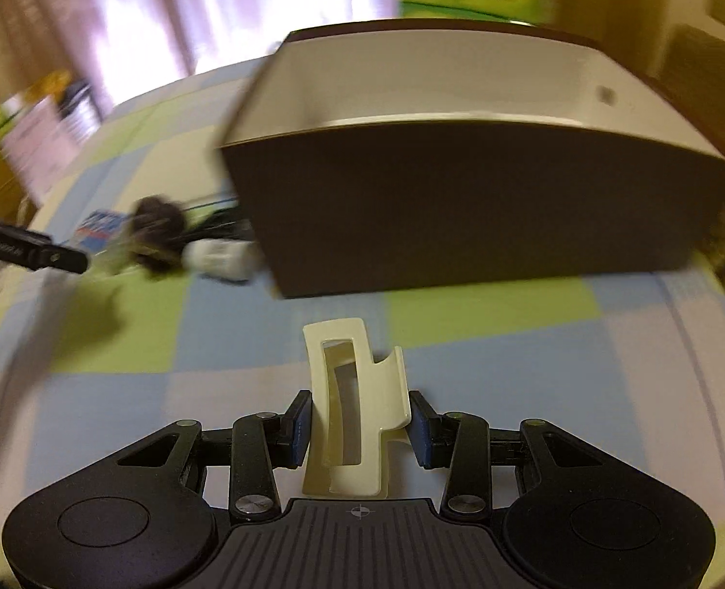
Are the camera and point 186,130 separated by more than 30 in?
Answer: no
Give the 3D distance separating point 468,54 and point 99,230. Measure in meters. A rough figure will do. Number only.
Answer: 0.41
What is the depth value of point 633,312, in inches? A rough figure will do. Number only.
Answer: 8
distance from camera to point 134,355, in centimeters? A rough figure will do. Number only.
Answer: 23
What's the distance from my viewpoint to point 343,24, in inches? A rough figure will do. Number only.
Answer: 11
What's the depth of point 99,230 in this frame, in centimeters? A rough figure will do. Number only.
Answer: 28
